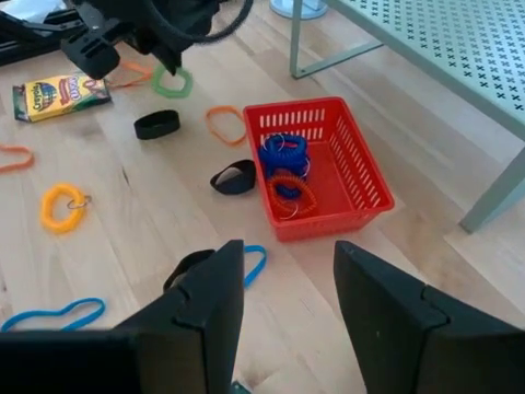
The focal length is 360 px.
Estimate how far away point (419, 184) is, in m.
0.399
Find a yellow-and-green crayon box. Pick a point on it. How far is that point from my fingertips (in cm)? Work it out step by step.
Where the fingertips would meet: pixel (295, 255), depth ≈ 10.9 cm
Yellow-and-green crayon box: pixel (55, 96), depth ≈ 45.4 cm
Ahead = object depth - fingertip depth = 45.4 - 10.9 = 34.5 cm
Right of the fingertips ≈ -27.6 cm
Down from the fingertips ≈ -14.5 cm
Total distance = √(ahead² + right² + down²) = √(34.5² + (-27.6)² + (-14.5)²) = 46.5 cm
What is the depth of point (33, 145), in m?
0.417
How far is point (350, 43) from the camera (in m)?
0.563
